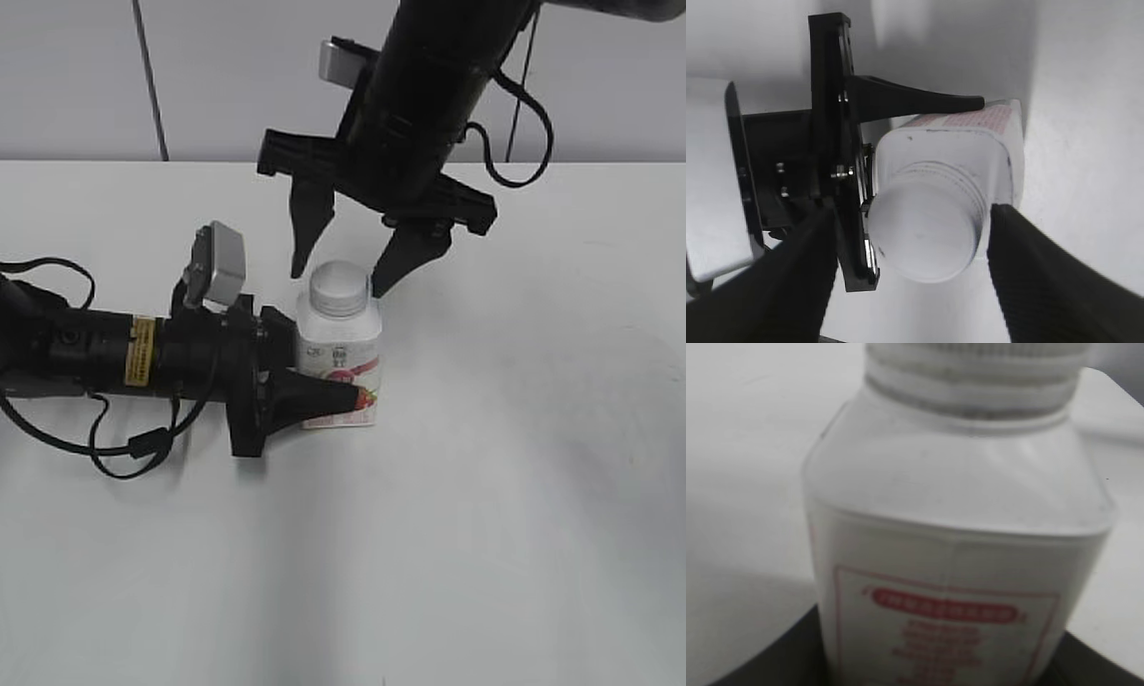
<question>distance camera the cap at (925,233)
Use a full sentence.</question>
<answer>The cap at (925,233) lies at roughly 0.12 meters from the camera.</answer>
